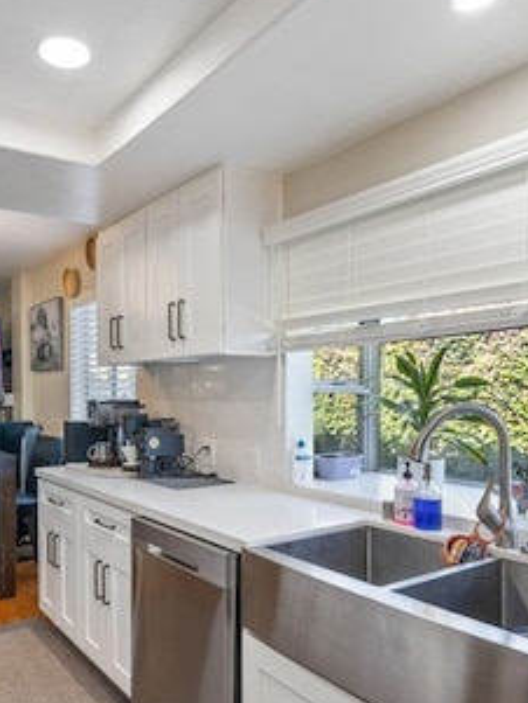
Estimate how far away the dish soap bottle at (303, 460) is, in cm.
267.0
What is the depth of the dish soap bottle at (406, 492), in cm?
197.9
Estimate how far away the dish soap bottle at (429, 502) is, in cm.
192.2
